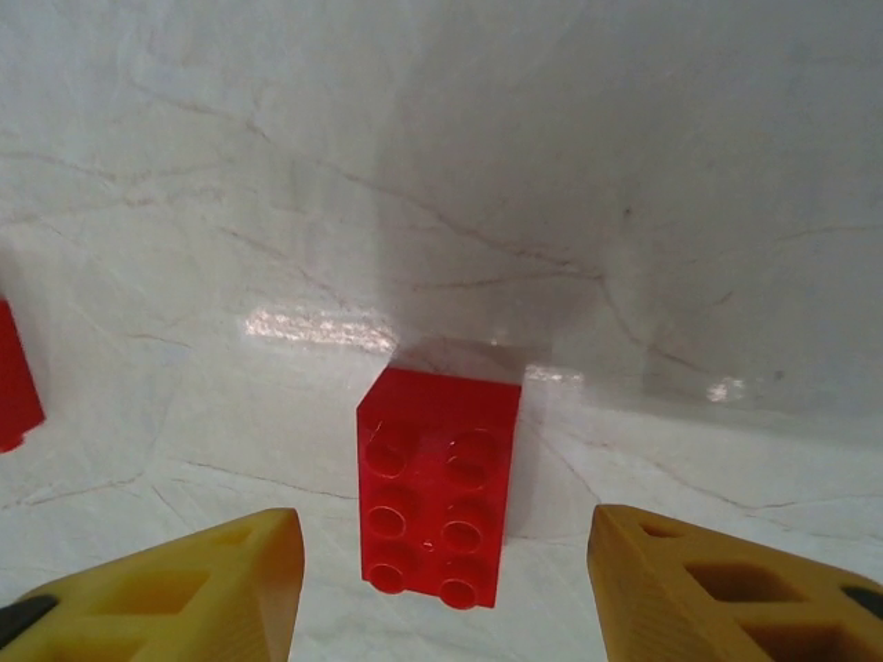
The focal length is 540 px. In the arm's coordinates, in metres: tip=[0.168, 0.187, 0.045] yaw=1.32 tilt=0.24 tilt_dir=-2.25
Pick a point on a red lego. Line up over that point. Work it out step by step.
Red lego: pixel (436, 433)
Going straight down, the gripper lands at: (459, 485)
Error right in the picture ~ -0.005 m
Error up in the picture ~ 0.010 m
Picture right, in the arm's axes = (cos(yaw), sin(yaw)) = (cos(1.32), sin(1.32)) = (0.248, 0.969)
Picture up, in the arm's axes = (-sin(yaw), cos(yaw)) = (-0.969, 0.248)
Move = error right * picture right + error up * picture up = -0.005 * (0.248, 0.969) + 0.010 * (-0.969, 0.248) = (-0.011, -0.002) m
Goal = tip + move = (0.168, 0.187) + (-0.011, -0.002) = (0.157, 0.185) m
Distance to move = sqrt((-0.011)**2 + (-0.002)**2) = 0.011 m
Lined up before the move (within 0.02 m)? 0.011 < 0.02, so yes
